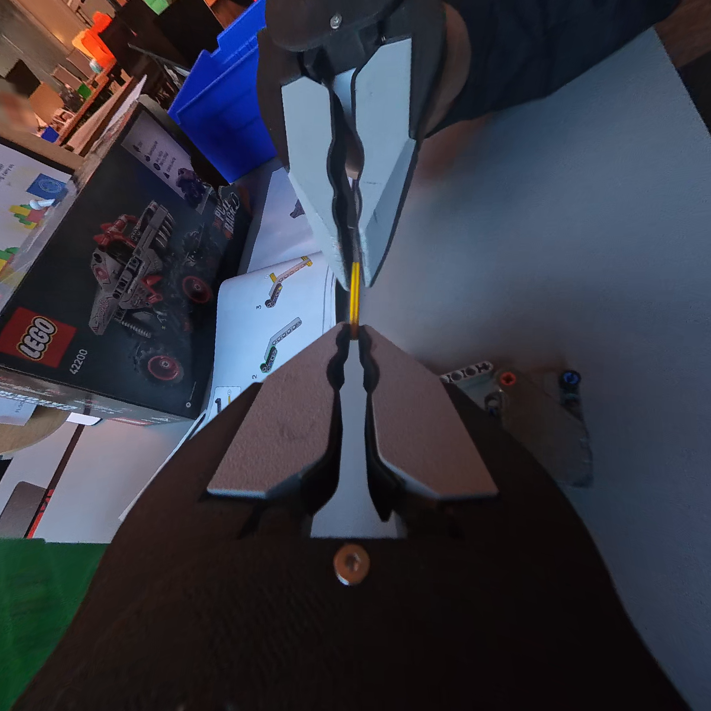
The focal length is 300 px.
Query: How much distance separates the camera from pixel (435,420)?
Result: 3 in.
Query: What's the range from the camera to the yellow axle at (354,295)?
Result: 6 in.
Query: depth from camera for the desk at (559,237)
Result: 7 in.
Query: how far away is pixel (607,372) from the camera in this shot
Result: 6 in.
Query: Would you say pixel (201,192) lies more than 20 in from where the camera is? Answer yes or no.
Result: No.
